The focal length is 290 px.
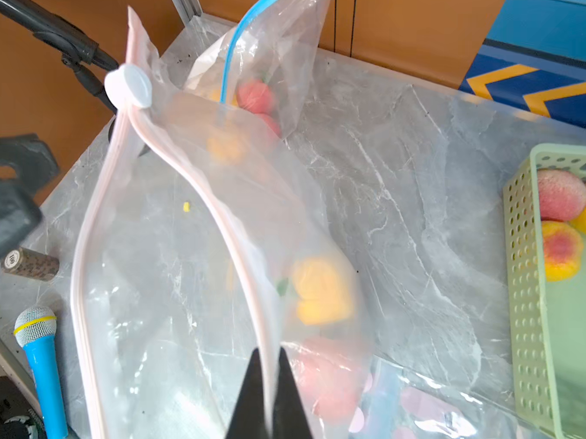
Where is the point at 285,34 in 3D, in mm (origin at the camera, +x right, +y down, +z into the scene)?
(-10, -222, 359)

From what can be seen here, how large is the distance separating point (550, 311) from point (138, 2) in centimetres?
84.2

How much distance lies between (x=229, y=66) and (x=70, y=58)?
0.261m

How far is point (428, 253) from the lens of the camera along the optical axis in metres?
0.424

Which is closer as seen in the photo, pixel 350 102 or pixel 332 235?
pixel 332 235

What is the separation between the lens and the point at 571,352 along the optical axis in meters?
0.371

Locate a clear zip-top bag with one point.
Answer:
[177,236]

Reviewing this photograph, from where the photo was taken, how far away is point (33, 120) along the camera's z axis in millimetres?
482

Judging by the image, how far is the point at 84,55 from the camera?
1.217ft

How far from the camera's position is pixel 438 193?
0.449m

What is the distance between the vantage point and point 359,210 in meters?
0.453

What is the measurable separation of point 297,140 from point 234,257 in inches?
17.39

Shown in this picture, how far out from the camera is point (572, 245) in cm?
35.1

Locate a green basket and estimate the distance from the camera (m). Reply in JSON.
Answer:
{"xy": [519, 223], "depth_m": 0.383}

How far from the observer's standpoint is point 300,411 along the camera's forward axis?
71mm

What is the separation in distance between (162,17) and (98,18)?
0.512 feet

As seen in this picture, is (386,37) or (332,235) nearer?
(332,235)

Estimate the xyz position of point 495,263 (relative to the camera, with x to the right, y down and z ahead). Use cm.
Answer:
(26.4, 5.2, 41.1)

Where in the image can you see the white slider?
[128, 86]

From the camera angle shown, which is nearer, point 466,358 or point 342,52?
point 466,358
